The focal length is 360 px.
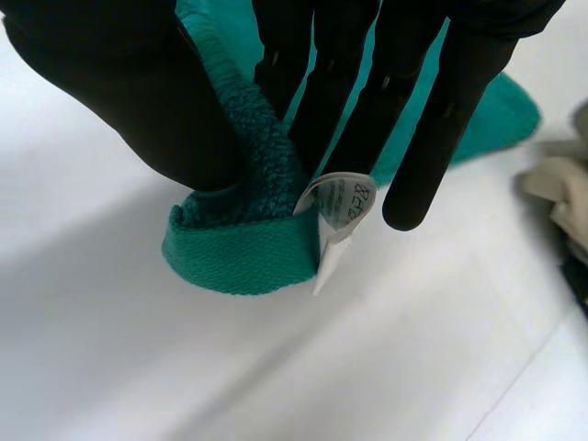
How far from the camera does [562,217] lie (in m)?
0.264

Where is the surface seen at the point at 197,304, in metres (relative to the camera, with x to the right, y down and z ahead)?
(-0.053, 0.050, 0.206)

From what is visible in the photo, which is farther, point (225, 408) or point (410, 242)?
point (410, 242)

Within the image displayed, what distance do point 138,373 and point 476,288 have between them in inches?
9.21

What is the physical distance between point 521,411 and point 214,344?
22.1 centimetres

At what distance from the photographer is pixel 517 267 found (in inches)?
11.20

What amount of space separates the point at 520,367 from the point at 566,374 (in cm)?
4.5

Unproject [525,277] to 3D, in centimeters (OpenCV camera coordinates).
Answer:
(18.5, 4.7, 28.4)

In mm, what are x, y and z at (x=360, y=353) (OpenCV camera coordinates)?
(44, 85, 227)

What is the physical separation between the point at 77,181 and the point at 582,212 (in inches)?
13.05

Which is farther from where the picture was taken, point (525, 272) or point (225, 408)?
point (525, 272)

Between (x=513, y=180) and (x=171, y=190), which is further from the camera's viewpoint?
(x=513, y=180)

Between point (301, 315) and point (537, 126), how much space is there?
0.300m

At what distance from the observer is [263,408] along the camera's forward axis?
201 mm

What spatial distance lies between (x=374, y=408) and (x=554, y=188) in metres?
0.205

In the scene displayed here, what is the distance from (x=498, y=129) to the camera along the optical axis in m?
0.324

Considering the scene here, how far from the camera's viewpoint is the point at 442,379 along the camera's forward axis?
0.786 feet

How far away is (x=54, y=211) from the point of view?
0.646ft

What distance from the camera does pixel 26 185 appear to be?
7.70 inches

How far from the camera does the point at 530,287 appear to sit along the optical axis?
0.284 metres

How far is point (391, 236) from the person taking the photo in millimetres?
258
